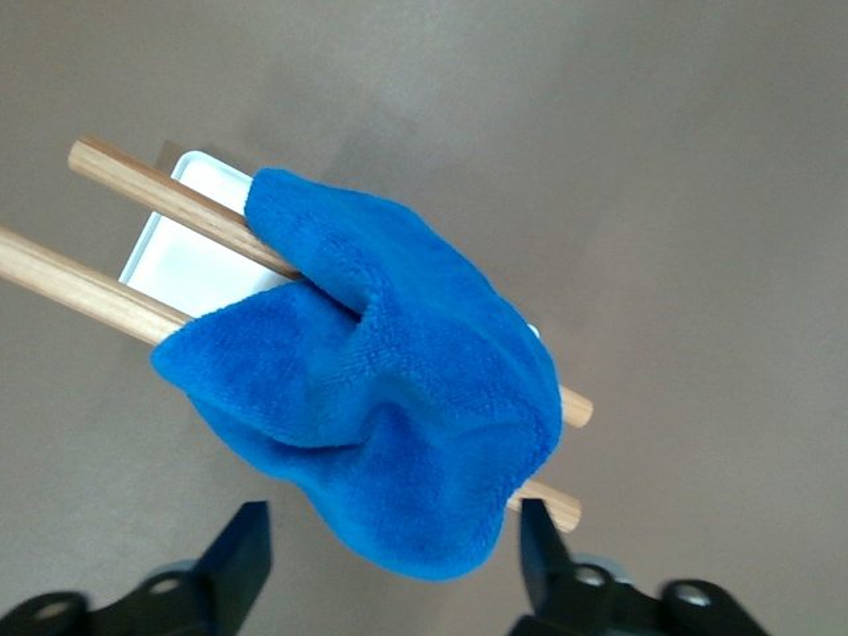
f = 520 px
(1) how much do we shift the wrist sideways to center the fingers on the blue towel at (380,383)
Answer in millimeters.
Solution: 4 mm to the left.
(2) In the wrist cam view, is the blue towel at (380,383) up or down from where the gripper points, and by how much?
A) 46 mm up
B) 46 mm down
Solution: A
